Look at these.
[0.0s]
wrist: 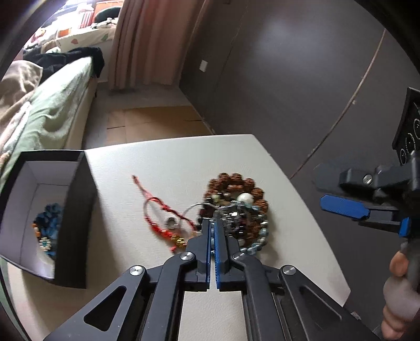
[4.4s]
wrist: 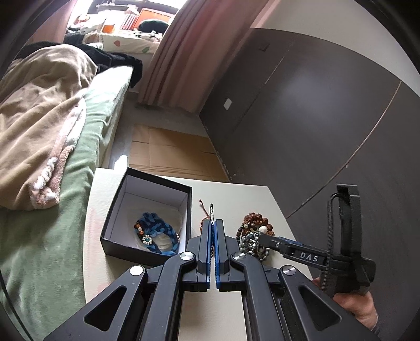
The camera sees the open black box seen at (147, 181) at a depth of 229 mm.
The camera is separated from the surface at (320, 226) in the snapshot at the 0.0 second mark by 522 mm.
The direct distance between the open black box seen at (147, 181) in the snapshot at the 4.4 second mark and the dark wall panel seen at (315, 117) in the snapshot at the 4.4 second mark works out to 797 mm.
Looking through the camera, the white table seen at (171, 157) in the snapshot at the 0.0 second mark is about 217 mm away.
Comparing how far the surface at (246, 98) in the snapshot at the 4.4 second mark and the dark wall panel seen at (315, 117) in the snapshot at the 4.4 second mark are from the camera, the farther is the surface at (246, 98) in the snapshot at the 4.4 second mark.
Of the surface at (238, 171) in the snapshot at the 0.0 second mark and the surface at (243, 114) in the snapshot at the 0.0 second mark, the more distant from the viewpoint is the surface at (243, 114) in the snapshot at the 0.0 second mark.
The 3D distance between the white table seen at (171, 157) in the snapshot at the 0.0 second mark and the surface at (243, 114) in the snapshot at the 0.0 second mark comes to 698 mm.
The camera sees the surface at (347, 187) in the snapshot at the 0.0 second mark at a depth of 71 mm.
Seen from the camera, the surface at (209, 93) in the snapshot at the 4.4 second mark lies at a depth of 1494 mm.
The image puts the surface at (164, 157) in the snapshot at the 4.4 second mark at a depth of 1030 mm.
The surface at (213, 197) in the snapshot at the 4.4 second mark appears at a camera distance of 340 mm.
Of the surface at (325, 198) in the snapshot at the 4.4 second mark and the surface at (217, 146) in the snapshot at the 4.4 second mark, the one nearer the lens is the surface at (325, 198) in the snapshot at the 4.4 second mark.
